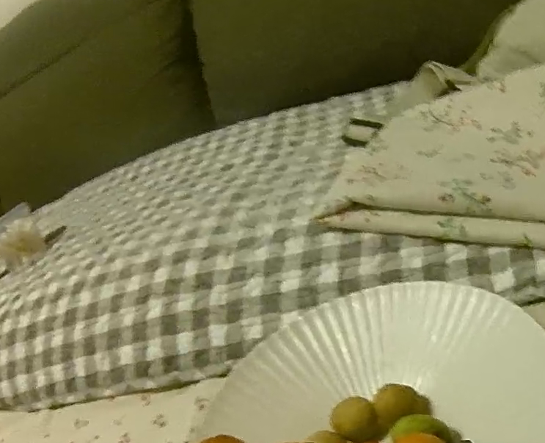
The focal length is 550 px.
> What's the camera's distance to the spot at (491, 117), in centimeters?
I'd estimate 47.2 cm.
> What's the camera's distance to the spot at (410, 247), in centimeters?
I'd estimate 37.9 cm.
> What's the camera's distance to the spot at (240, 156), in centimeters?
I'd estimate 72.2 cm.
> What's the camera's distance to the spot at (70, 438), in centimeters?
I'd estimate 44.2 cm.
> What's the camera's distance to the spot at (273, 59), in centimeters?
I'd estimate 85.0 cm.
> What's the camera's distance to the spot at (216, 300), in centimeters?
I'd estimate 43.1 cm.
